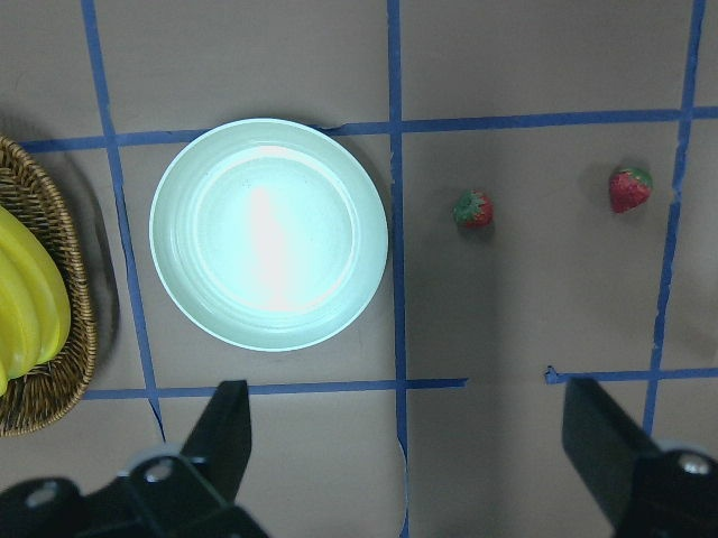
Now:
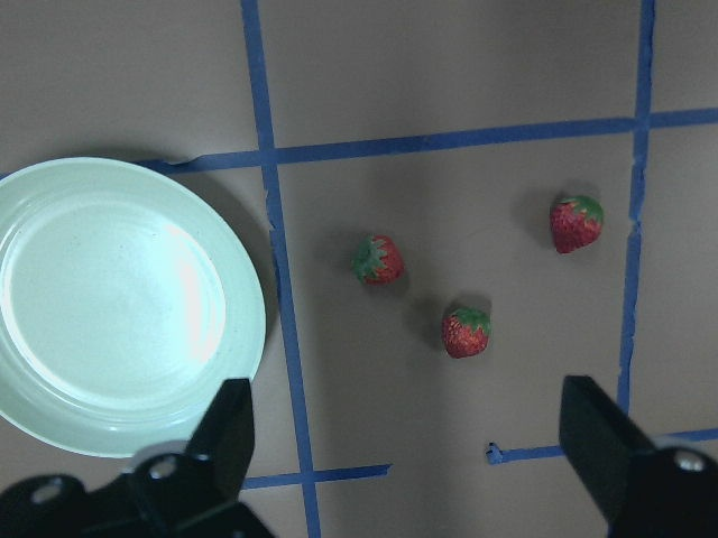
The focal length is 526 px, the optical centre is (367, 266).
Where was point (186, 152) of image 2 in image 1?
[336, 120]
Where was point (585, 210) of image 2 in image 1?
[638, 177]
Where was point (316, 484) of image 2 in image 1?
[407, 391]
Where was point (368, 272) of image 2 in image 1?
[468, 216]
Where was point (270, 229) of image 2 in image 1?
[392, 182]
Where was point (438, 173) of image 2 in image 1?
[524, 145]
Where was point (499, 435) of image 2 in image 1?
[556, 360]
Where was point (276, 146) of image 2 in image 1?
[402, 119]
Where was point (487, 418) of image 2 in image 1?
[547, 345]
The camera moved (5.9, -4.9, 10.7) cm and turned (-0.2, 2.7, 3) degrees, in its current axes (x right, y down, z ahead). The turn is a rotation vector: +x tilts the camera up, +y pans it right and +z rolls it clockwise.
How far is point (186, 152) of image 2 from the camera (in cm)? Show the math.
In image 1: (336, 120)
Lens distortion: small
Corrected for the turn = (336, 120) rotated by (0.2, -2.7, -3) degrees = (303, 120)
Disparity in x = 303 - 186 = 117 px
Pixels from centre = 303 - 367 = -64 px
Depth = (focal length × move right - pixels from centre × move ahead) / disparity = (526 × 5.9 - (-64) × 10.7) / 117 = (3103.4 - (-684.8)) / 117 = 3788.2 / 117 = 32.4 cm
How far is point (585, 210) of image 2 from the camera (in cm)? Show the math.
In image 1: (638, 177)
Lens distortion: small
Corrected for the turn = (638, 177) rotated by (0.2, -2.7, -3) degrees = (603, 164)
Disparity in y = 164 - 210 = -46 px
Pixels from centre = 164 - 266 = -102 px
Depth = (focal length × move down - pixels from centre × move ahead) / disparity = (526 × (-4.9) - (-102) × 10.7) / (-46) = (-2577.4 - (-1091.4)) / (-46) = -1486 / (-46) = 32.3 cm
